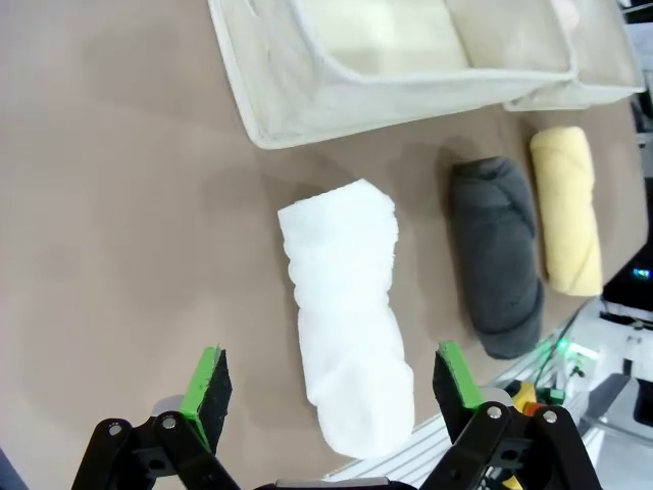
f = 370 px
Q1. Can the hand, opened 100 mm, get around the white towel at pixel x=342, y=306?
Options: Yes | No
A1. Yes

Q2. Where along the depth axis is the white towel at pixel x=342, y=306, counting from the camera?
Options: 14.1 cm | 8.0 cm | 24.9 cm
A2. 24.9 cm

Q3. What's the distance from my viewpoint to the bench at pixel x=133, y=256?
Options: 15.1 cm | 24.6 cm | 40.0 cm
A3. 24.6 cm

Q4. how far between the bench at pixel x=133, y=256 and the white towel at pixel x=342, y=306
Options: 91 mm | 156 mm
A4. 156 mm

